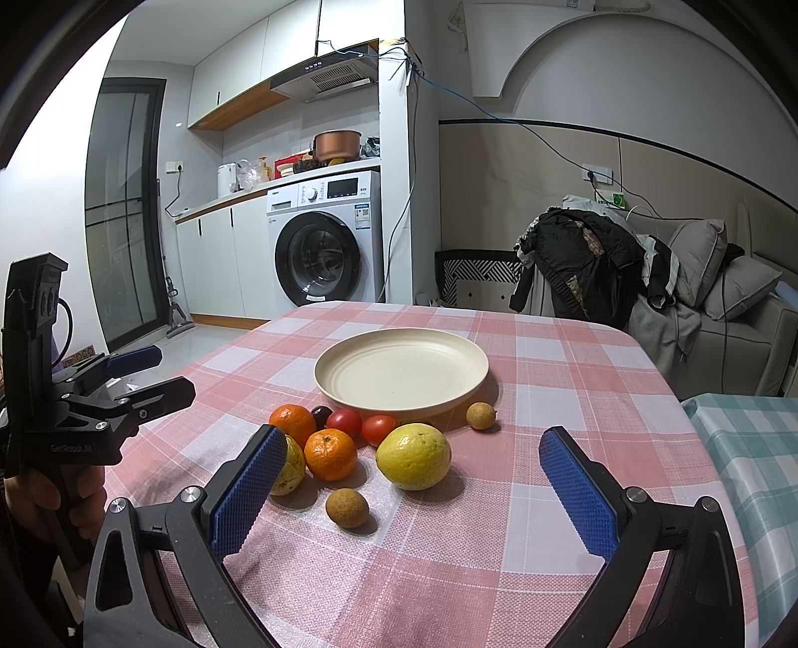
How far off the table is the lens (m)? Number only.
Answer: 0.182
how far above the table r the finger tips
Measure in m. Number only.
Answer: 0.096
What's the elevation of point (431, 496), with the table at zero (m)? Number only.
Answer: 0.000
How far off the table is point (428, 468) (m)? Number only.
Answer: 0.032
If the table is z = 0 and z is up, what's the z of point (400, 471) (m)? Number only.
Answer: 0.031
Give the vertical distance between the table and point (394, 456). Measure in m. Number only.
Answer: 0.039
